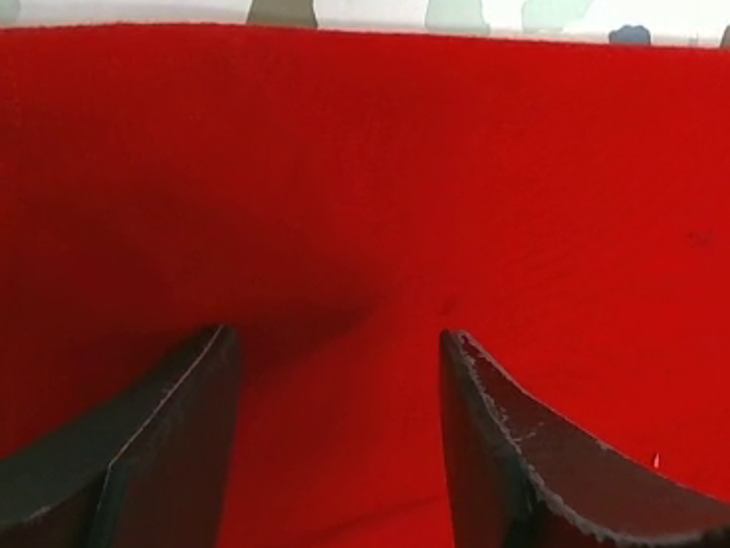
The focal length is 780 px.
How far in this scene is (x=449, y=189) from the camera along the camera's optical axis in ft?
0.536

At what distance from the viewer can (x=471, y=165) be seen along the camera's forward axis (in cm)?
16.5

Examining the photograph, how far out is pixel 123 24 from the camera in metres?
0.124

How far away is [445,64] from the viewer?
0.508 ft

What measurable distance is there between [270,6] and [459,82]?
4.3cm

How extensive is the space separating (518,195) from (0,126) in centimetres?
10.7

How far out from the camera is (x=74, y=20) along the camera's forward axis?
4.77 inches

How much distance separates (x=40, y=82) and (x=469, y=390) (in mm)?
81

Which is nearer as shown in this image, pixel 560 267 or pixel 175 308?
pixel 175 308

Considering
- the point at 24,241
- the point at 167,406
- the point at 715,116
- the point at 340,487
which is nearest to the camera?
the point at 167,406

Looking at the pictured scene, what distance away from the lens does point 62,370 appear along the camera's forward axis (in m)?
0.138

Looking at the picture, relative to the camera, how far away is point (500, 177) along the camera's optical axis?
0.557 ft

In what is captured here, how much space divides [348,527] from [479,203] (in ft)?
0.267

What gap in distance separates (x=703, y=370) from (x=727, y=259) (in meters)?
0.034

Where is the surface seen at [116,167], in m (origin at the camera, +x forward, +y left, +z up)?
(0.128, 0.041, 0.018)

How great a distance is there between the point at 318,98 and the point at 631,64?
3.28 inches

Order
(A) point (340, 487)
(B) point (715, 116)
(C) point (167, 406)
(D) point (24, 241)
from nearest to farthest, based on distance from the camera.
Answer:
(C) point (167, 406) → (D) point (24, 241) → (A) point (340, 487) → (B) point (715, 116)

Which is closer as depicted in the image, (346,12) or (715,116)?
(346,12)

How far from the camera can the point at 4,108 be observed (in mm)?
118

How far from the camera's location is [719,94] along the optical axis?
0.198 m

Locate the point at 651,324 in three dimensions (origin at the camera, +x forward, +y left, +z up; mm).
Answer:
(209, -78, -13)

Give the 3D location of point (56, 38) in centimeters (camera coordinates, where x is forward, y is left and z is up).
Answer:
(11.9, 4.9, 3.7)

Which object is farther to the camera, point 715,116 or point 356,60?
point 715,116
